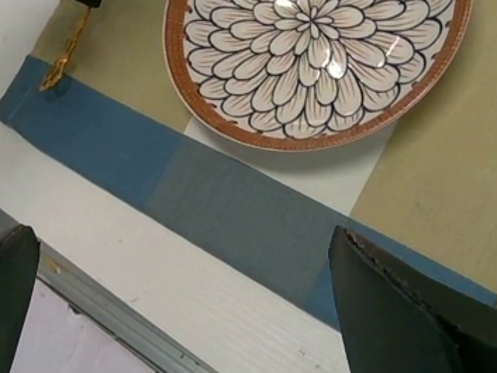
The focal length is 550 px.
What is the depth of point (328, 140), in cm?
33.7
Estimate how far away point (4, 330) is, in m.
0.13
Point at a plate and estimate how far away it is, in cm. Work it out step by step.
Position in the image: (316, 13)
Edge pixels: (166, 7), (469, 7)
Span in the image = 469 - 166 = 303 px
Actual span ≈ 20.5 cm
Distance from the camera = focal length · actual span / span in the image = 550 · 20.5 / 303 = 37.2 cm
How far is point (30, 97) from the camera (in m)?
0.49
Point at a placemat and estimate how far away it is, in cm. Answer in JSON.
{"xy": [451, 186], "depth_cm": 33.0}
